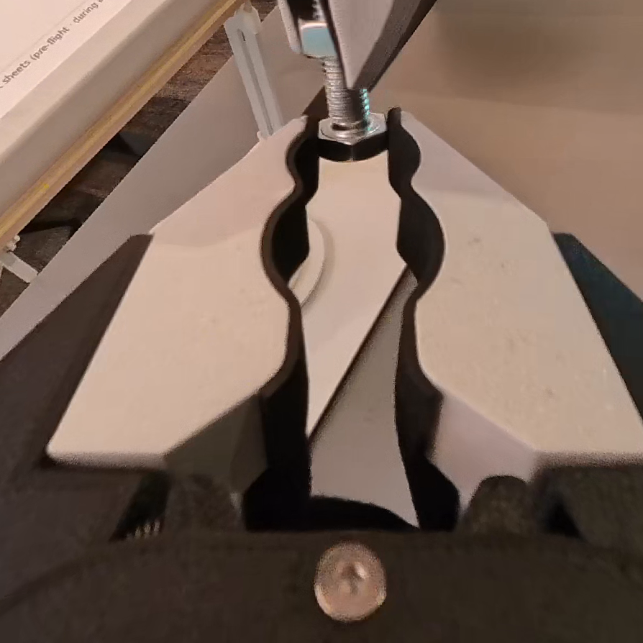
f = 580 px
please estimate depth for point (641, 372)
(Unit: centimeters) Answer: 7 cm.
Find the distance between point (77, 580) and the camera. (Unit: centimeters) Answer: 6 cm.
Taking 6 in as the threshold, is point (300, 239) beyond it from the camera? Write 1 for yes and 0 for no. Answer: 0
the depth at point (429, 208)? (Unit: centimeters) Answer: 10 cm.
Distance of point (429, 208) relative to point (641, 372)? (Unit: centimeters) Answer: 4 cm.
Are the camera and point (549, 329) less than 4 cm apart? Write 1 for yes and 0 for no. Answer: 0
